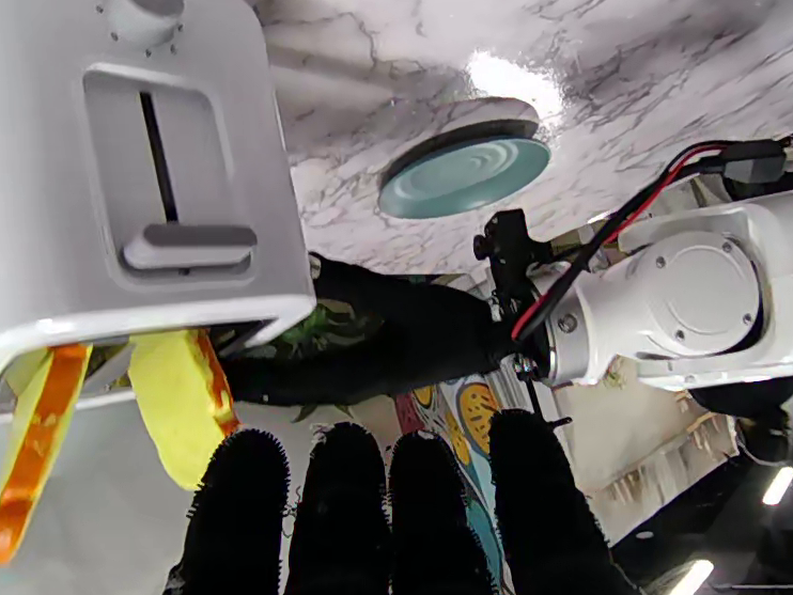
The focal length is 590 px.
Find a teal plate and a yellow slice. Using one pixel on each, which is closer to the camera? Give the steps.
Teal plate: at (473, 173), depth ≈ 62.3 cm
Yellow slice: at (46, 401), depth ≈ 23.6 cm
Comparison: 23.6 < 62.3
Closer: yellow slice
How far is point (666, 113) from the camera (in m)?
0.62
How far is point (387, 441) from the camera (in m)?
1.17
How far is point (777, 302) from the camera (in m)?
0.34
